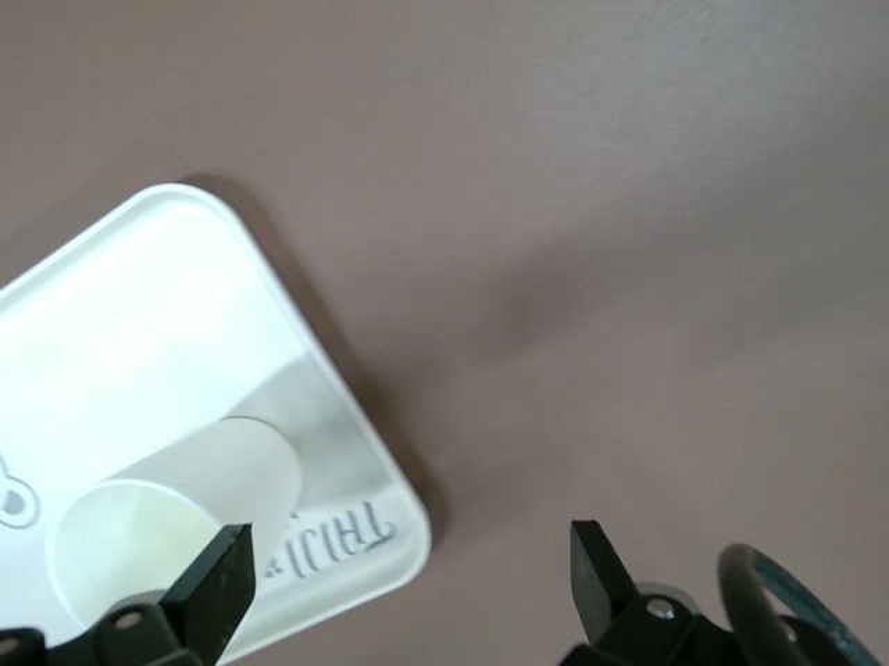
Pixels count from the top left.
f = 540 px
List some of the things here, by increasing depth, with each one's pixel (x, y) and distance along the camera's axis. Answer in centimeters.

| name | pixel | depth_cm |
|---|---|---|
| white cup | [135, 530] | 22.4 |
| white tray | [164, 319] | 25.4 |

